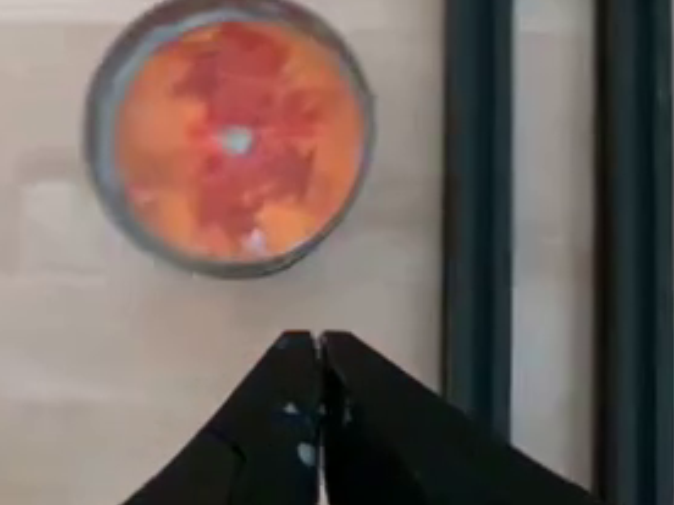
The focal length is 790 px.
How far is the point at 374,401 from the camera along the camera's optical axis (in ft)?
0.27

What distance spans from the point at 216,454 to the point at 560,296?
0.24 meters

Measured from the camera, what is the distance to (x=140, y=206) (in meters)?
0.21

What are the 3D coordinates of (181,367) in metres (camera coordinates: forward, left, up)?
(0.283, 0.057, -0.042)

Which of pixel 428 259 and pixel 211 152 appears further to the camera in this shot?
pixel 428 259

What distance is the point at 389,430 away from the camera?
7.5 cm

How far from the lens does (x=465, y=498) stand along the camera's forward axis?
0.06 metres

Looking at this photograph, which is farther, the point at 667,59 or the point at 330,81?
the point at 667,59

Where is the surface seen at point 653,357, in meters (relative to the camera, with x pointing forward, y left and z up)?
(0.278, -0.103, -0.035)

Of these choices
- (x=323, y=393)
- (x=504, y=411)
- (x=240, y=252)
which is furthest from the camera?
(x=504, y=411)

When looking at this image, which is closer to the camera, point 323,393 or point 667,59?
point 323,393

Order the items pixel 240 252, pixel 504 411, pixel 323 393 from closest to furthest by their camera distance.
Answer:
pixel 323 393, pixel 240 252, pixel 504 411

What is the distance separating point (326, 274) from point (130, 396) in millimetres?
84

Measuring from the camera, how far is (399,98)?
0.29 meters

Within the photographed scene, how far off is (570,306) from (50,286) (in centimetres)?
18.8

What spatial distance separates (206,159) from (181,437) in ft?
0.37

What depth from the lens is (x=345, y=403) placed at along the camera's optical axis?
0.278ft

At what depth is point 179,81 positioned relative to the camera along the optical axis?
0.22 m

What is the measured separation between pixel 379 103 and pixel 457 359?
0.10m

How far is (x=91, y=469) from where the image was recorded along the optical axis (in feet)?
0.91

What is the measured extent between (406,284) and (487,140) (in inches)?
2.28

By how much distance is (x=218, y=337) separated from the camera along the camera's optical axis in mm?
285

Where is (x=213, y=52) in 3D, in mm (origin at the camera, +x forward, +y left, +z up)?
(223, 36, 58)
